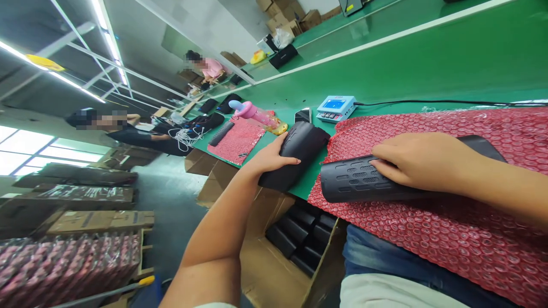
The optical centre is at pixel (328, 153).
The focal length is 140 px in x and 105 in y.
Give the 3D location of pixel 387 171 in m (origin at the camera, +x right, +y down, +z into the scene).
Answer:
(0.069, 0.028, 0.160)

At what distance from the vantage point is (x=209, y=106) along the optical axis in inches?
62.82

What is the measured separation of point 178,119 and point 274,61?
175.8 centimetres

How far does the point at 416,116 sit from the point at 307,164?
0.291 m

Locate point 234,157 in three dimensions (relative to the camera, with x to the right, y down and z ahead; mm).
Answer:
(-446, 25, 636)

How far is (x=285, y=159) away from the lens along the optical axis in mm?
277

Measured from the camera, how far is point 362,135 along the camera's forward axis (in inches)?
13.55

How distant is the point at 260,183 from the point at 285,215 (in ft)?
2.327

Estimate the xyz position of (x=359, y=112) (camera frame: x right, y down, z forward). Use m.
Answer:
(0.088, -0.160, 0.399)

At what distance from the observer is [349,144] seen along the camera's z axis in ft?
1.150

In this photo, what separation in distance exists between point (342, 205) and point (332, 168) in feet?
0.411

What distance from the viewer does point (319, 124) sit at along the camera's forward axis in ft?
1.476

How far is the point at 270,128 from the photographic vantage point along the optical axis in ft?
1.634

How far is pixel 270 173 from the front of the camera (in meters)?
0.311

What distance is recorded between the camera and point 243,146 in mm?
637

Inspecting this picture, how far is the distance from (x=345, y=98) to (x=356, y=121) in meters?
0.092

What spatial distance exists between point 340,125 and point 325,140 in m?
0.071

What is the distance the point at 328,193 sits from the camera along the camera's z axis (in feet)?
0.711
